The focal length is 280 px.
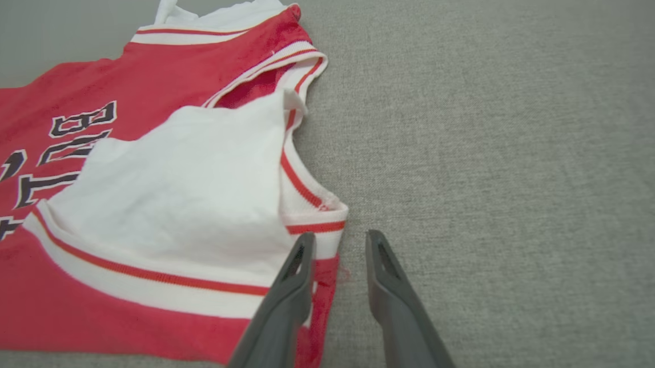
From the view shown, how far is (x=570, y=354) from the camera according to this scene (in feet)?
0.25

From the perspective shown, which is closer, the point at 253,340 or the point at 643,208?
the point at 253,340

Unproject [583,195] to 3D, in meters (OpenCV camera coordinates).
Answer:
(0.100, 0.004, 0.105)

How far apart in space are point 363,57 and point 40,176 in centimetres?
21.7

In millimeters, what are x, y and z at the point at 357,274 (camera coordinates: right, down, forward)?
(11, 34, 104)

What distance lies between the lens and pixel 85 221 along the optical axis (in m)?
0.12

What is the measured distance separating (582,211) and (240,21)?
25.3 centimetres

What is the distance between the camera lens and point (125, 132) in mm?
186

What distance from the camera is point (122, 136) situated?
184mm

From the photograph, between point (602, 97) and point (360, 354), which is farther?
point (602, 97)

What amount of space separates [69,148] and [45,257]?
0.325 ft

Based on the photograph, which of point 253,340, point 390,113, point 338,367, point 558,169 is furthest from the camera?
point 390,113

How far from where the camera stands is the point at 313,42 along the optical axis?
215 millimetres

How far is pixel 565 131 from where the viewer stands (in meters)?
0.12

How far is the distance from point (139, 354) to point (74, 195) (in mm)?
85

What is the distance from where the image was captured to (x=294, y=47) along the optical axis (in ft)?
0.64

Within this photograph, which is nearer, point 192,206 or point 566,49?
point 192,206

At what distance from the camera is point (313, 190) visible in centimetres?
10.4

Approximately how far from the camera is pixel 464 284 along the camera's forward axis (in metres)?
0.10

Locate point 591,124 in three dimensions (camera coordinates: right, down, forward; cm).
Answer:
(12.0, -2.7, 12.4)

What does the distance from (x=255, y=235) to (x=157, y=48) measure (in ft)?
0.73

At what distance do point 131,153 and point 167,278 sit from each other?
0.07 meters

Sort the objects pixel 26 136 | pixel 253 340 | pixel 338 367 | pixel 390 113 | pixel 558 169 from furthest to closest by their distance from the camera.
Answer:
pixel 26 136 > pixel 390 113 > pixel 558 169 > pixel 338 367 > pixel 253 340
